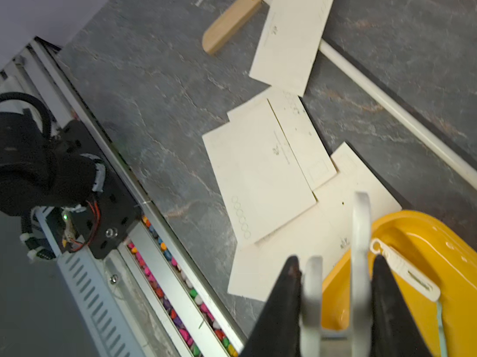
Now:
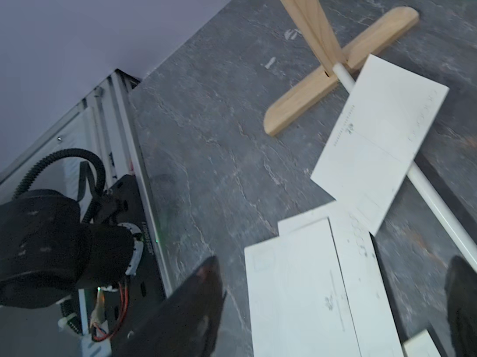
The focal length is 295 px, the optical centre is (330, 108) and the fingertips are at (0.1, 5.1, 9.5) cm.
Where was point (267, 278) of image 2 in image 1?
[224, 150]
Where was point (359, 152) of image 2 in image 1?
[283, 45]
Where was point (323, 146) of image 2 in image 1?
[255, 50]
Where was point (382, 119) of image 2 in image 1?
[296, 16]
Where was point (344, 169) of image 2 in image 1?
[274, 60]
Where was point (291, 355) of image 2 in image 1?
[252, 193]
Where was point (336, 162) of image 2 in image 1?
[267, 58]
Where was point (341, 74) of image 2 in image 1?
out of view
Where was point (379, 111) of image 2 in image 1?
[293, 11]
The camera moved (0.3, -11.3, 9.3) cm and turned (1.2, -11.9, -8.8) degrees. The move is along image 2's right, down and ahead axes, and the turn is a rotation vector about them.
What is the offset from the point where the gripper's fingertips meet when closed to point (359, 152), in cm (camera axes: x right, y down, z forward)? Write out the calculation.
Match in image 1: (283, 45)
Lens distortion: small, but non-square pixels can throw off triangulation
Depth ≈ 30.0 cm
Right of the camera ≈ 2.9 cm
Down from the camera ≈ 4.2 cm
Offset = (right, down, depth) − fingertips = (2.9, 4.2, 30.0) − (0.1, 5.1, 9.5) = (2.8, -0.9, 20.5) cm
Between the fingers? no
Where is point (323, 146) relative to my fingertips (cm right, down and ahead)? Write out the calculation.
Match in image 1: (255, 50)
Lens distortion: small, but non-square pixels can throw off triangulation
Depth ≈ 33.5 cm
Right of the camera ≈ -0.8 cm
Down from the camera ≈ 4.0 cm
Offset = (right, down, depth) − fingertips = (-0.8, 4.0, 33.5) − (0.1, 5.1, 9.5) = (-0.9, -1.1, 24.0) cm
Between the fingers? no
